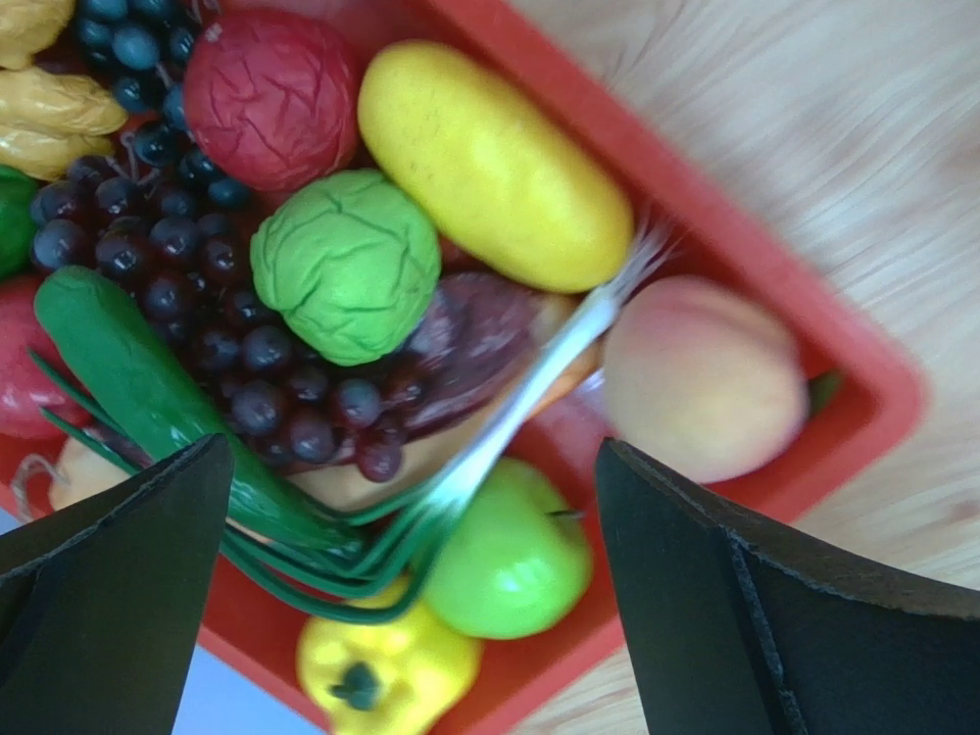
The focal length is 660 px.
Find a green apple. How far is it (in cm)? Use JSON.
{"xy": [509, 558], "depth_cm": 27.4}
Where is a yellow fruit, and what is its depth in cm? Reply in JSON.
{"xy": [492, 165], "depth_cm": 21.9}
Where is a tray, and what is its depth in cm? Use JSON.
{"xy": [882, 401], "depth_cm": 21.8}
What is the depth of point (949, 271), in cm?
27.0
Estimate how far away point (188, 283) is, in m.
0.258
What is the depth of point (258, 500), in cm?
24.6
